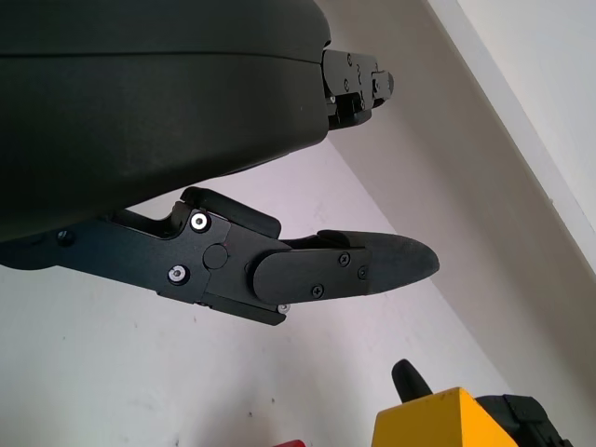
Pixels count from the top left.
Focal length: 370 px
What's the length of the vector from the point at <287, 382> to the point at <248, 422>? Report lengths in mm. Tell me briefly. ~48 millimeters
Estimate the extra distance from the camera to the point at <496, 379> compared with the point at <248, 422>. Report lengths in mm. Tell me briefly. 395 millimeters.
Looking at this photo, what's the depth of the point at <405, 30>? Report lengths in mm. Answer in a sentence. The point at <405, 30> sits about 552 millimeters away.
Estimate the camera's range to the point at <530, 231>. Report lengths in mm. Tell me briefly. 598 millimeters.
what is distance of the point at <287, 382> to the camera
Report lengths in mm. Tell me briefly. Looks like 276 millimeters.
